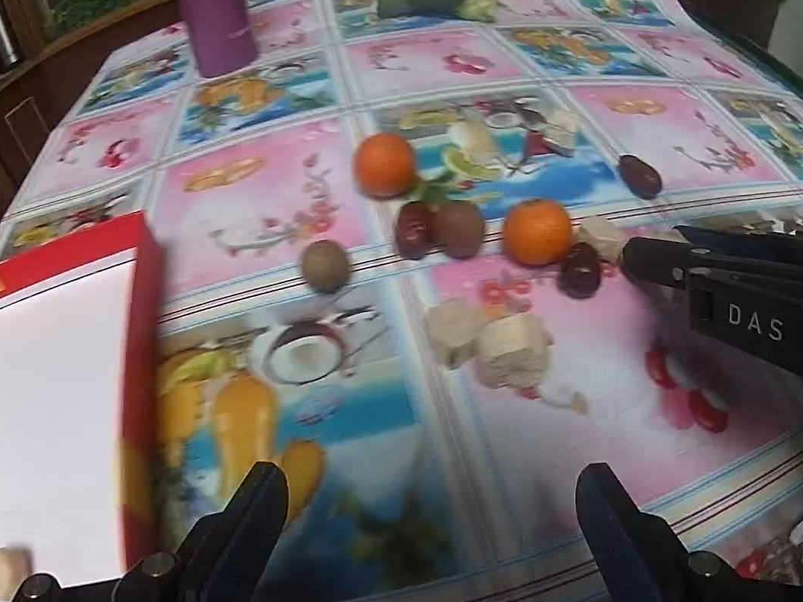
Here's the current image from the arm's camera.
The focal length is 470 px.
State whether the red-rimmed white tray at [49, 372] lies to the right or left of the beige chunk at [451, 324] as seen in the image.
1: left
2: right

1

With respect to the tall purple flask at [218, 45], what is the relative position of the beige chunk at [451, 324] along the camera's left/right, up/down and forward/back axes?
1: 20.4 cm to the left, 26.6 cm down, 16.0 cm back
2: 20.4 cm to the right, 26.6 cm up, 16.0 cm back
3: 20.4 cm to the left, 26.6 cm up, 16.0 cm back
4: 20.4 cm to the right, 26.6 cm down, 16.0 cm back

4

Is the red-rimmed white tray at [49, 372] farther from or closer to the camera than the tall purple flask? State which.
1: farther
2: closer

2

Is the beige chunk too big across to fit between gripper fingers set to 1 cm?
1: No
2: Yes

2

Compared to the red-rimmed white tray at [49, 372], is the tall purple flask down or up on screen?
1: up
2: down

1

